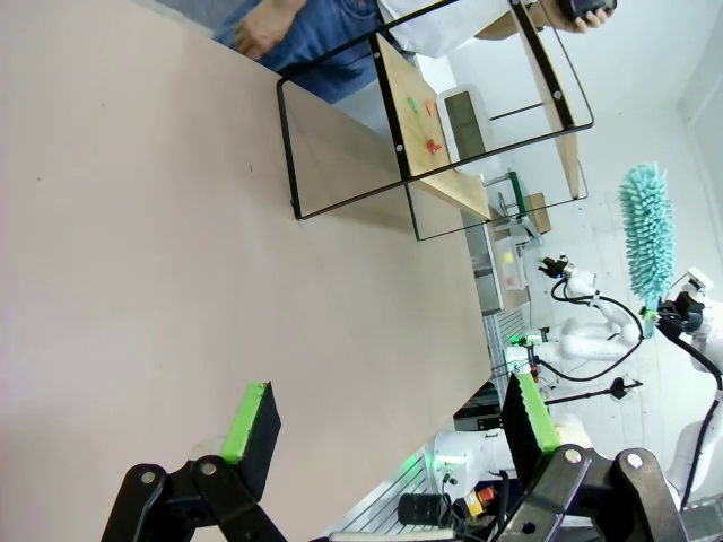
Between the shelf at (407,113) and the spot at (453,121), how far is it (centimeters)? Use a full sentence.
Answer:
The distance from the spot at (453,121) to the shelf at (407,113) is 17.7 centimeters.
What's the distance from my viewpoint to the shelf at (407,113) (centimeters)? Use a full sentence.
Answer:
The camera is separated from the shelf at (407,113) by 46.2 centimeters.
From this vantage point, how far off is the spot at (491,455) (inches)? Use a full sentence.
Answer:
The z-distance from the camera to the spot at (491,455) is 37.3 inches.
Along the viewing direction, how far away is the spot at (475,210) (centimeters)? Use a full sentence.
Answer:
The distance between the lens and the spot at (475,210) is 66.8 centimeters.
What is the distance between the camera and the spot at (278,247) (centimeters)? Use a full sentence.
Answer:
Along the camera's viewing axis, the spot at (278,247) is 46.7 centimeters out.
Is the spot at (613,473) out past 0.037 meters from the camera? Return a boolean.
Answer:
True
